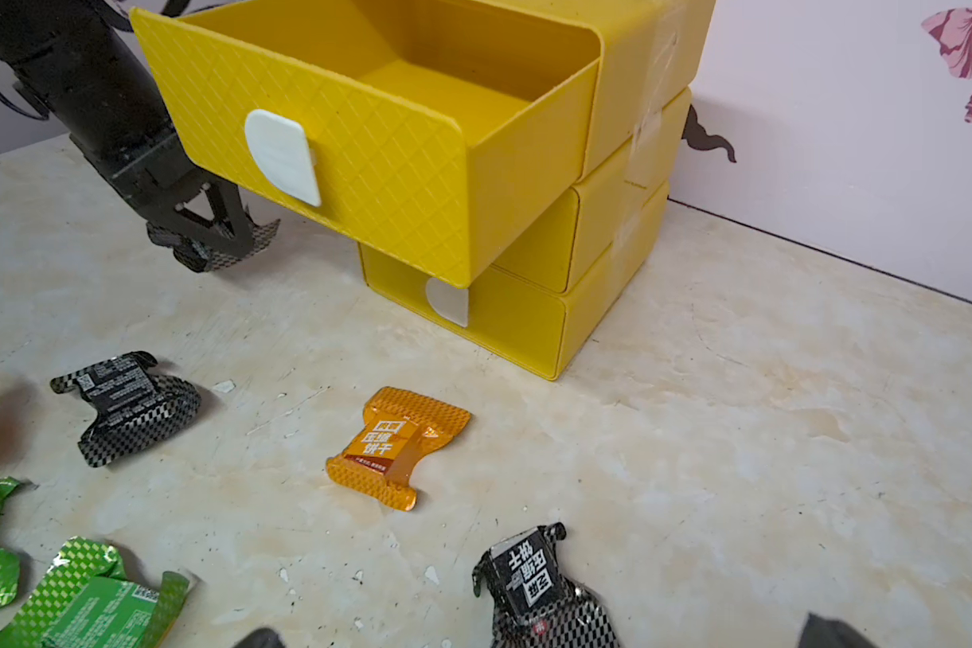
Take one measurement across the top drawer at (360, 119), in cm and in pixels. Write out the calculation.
Real span ≈ 20.5 cm
Opposite edges: (153, 71), (581, 170)
Apparent span = √((581 - 153)² + (170 - 71)²) = 439 px
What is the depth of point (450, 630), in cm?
27.9
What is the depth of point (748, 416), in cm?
39.9
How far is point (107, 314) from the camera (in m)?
0.410
